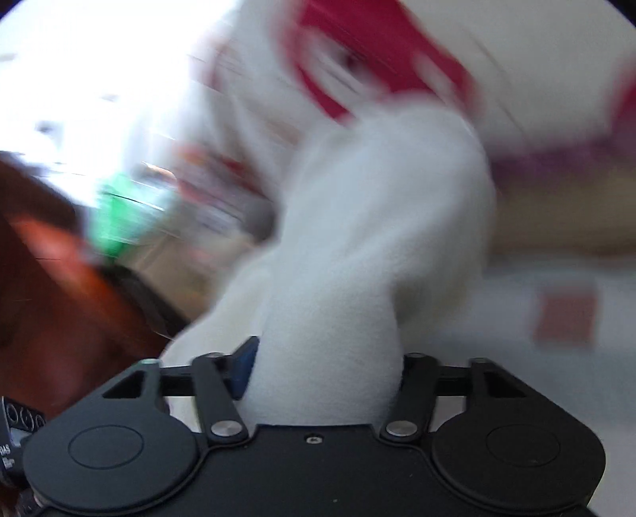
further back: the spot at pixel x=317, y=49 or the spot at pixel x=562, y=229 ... spot at pixel x=317, y=49
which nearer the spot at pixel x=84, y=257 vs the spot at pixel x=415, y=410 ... spot at pixel x=415, y=410
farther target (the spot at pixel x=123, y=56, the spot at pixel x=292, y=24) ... spot at pixel x=123, y=56
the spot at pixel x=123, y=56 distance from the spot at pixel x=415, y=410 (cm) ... 151
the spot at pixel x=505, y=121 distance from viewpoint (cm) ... 21
